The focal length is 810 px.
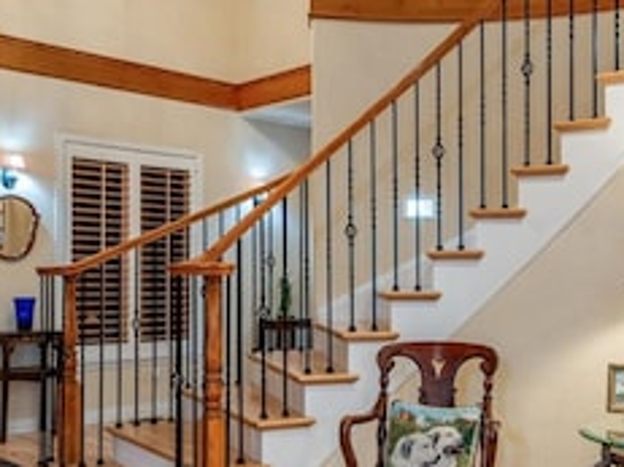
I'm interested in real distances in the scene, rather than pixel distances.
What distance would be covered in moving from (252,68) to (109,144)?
1.63 m

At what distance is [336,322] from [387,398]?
4.16 feet

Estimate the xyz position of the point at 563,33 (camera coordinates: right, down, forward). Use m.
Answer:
(1.47, -1.16, 4.54)

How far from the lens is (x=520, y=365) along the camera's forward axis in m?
3.63

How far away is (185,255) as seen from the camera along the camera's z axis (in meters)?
7.43

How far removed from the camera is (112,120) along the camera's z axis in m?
7.29

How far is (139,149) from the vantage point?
7.39 meters

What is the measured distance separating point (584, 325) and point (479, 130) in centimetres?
176

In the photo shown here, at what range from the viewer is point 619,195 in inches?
133

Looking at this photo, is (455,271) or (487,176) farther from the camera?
(487,176)

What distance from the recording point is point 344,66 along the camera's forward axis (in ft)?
16.5

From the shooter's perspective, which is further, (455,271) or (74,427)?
(74,427)

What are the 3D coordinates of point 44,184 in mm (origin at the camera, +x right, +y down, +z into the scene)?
(-2063, -374, 6890)

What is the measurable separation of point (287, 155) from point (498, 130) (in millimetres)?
3951

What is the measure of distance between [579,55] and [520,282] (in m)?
1.60

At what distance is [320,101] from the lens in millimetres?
5023

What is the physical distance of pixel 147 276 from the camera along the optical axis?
723cm

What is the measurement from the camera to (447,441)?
3121mm

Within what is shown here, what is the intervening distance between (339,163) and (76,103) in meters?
2.91

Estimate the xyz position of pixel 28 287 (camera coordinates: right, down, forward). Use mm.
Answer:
(-2156, 438, 6762)
